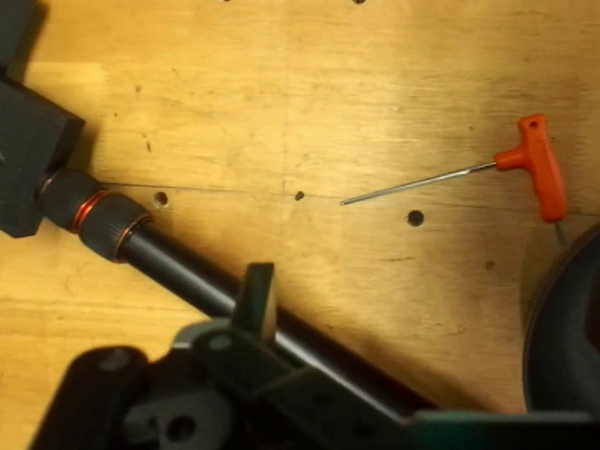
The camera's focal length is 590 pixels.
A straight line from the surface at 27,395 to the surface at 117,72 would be 22 centimeters long.
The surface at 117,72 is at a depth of 37 centimeters.
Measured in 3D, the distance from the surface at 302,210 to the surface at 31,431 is 24 centimeters.
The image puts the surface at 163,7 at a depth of 36 centimeters.
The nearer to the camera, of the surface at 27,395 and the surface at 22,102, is the surface at 22,102.
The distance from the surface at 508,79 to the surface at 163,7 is 21 centimeters.
